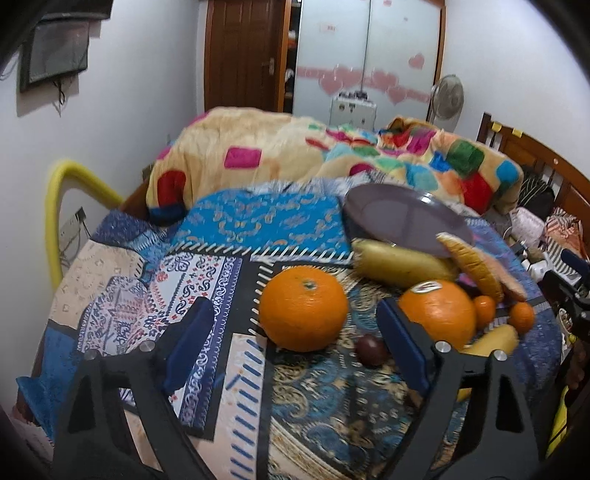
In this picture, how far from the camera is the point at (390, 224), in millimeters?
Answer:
287 mm or so.
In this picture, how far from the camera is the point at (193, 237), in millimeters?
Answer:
250 mm or so.
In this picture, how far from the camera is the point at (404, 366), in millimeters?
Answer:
71 mm or so.
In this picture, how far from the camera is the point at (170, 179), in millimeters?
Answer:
540 mm or so.
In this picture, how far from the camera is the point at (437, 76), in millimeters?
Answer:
1491 mm or so.
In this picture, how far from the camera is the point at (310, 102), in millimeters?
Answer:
1782 mm or so.
